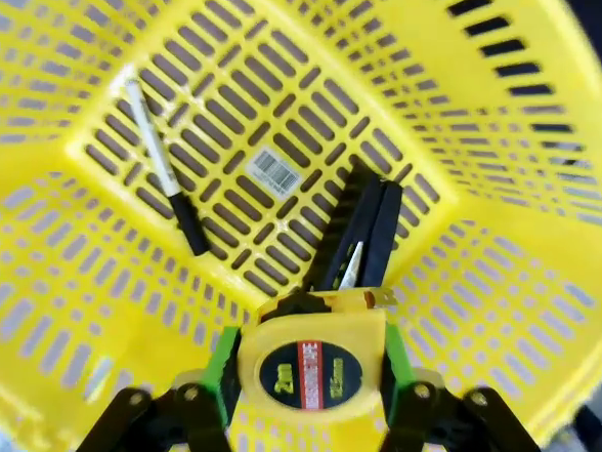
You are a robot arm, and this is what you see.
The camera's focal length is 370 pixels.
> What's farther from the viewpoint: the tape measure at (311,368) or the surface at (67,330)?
The surface at (67,330), by depth.
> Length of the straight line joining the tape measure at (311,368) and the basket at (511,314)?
approx 6.5 inches
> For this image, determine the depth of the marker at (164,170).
Close to 9.8 inches.
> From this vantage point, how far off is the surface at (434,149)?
I'd estimate 10.7 inches.
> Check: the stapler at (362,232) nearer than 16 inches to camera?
yes
